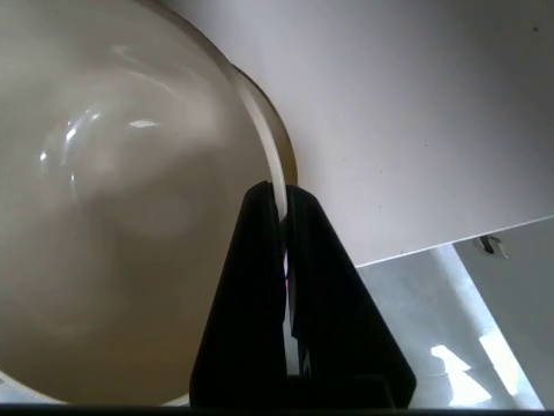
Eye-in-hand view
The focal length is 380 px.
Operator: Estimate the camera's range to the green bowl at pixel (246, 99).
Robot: green bowl not found
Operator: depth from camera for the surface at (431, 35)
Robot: about 199 mm
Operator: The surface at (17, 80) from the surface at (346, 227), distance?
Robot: about 163 mm
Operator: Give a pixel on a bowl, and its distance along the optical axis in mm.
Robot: (80, 197), 183 mm
